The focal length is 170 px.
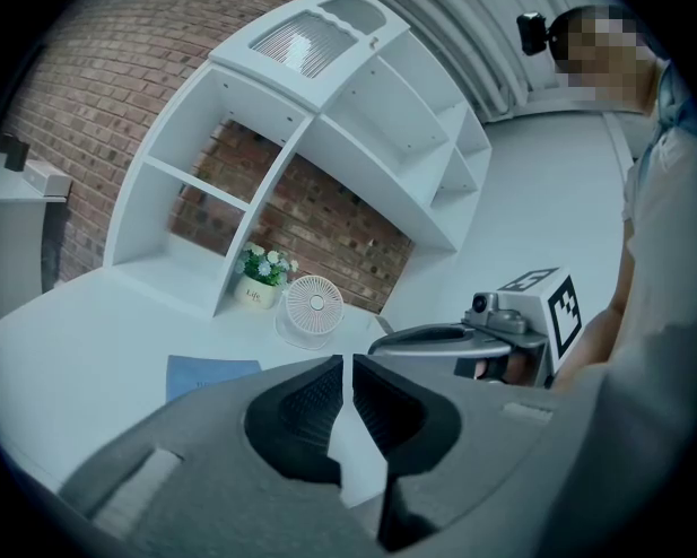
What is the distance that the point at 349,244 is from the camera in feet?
2.443

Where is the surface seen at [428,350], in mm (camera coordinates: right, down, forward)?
(54, 49, 105)

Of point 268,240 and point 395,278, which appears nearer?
point 268,240

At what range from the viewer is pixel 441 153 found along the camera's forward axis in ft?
1.587

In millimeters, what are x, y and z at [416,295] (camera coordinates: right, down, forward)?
(307, 76, 742)

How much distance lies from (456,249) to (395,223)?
0.285 meters

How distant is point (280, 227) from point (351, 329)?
493 mm

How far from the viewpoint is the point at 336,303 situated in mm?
438

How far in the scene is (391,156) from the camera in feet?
2.049

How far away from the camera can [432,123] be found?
42.5cm

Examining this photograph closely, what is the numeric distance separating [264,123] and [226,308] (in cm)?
50.6

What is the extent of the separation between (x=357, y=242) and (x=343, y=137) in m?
0.468

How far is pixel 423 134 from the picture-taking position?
49.2 centimetres

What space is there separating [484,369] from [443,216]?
810 millimetres

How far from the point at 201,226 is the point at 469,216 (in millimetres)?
1053

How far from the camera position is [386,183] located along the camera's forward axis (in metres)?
0.446

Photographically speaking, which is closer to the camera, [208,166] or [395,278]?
[208,166]

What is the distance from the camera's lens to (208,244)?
1.625 feet

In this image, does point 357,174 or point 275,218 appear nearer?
point 357,174

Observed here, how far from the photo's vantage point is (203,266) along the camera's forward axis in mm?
434

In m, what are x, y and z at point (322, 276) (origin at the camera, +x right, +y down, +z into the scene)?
(-0.113, -0.012, 0.734)
